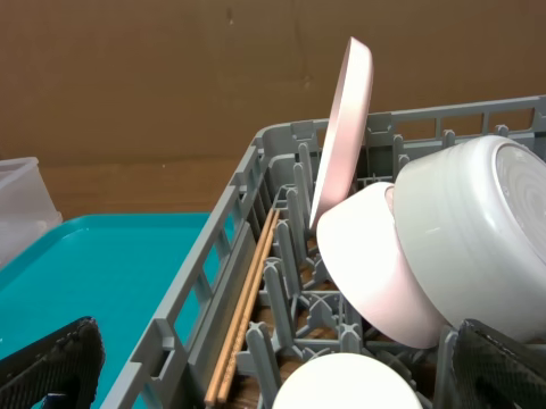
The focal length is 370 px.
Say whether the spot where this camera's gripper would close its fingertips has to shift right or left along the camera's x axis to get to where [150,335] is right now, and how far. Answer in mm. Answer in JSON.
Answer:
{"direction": "left", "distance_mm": 69}

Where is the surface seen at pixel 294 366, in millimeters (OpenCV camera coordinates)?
(16, 123, 279)

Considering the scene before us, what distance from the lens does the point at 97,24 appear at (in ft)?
2.02

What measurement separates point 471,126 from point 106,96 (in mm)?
610

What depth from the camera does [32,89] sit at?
0.72m

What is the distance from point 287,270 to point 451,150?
168mm

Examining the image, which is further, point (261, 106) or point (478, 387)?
point (261, 106)

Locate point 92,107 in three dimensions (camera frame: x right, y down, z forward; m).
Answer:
(-0.346, -0.187, 0.708)

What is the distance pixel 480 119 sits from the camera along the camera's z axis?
423mm

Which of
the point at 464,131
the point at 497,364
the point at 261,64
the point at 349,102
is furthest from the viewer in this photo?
the point at 261,64

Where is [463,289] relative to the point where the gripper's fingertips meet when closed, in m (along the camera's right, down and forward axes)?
(0.088, 0.005, 0.075)

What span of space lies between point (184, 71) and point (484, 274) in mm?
571

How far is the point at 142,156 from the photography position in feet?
2.41

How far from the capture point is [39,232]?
20.84 inches

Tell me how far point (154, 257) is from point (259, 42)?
35.1cm

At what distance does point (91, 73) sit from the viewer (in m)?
0.67

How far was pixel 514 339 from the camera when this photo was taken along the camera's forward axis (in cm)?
17.3

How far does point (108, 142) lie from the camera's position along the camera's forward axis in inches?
29.21

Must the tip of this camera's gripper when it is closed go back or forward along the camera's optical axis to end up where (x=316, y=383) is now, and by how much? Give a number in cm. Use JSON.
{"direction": "forward", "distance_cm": 4.4}

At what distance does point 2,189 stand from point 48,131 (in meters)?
0.37

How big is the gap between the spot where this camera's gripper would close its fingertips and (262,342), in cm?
11.8

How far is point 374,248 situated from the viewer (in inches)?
8.50

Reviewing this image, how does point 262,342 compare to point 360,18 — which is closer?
point 262,342

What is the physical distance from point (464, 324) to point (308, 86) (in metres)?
0.53

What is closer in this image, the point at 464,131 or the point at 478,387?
the point at 478,387

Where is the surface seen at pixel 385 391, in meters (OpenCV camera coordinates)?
(0.041, 0.068, 0.133)

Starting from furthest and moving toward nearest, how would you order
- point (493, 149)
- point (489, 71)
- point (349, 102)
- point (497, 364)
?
1. point (489, 71)
2. point (349, 102)
3. point (493, 149)
4. point (497, 364)
